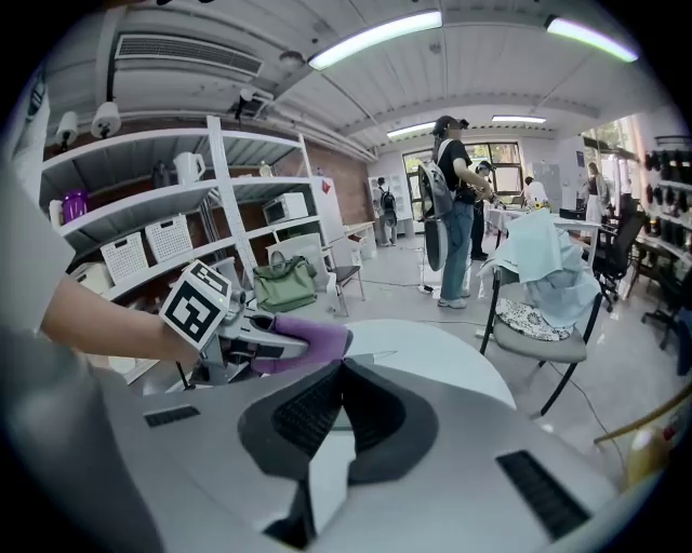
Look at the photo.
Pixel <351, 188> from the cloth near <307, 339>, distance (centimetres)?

~416.4 cm

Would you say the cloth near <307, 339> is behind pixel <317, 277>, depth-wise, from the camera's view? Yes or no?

no

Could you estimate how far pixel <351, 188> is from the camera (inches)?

~144.7 in

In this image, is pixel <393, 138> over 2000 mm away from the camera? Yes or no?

yes

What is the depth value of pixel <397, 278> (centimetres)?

~223.2 cm

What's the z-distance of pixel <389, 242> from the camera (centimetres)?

~403.5 cm

